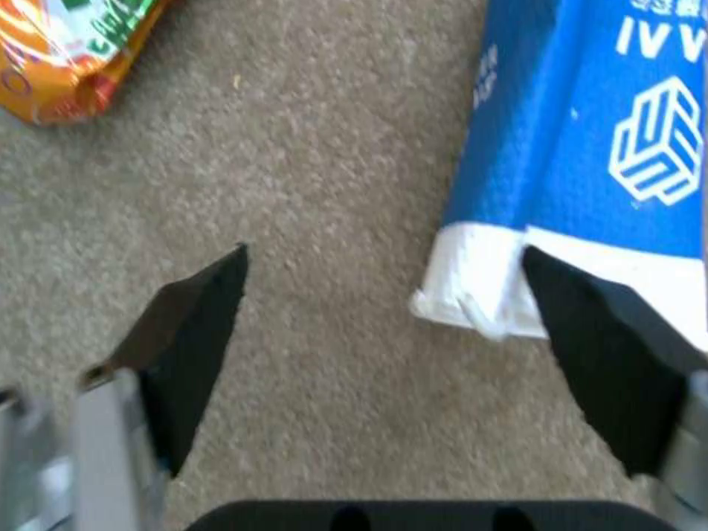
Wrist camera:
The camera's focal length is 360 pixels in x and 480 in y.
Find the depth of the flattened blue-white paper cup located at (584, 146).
13.4 cm
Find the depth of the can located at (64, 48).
12.6 cm
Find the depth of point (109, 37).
13.1 cm
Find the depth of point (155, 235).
15.6 cm
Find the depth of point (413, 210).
15.0 cm
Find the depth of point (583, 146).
13.4 cm
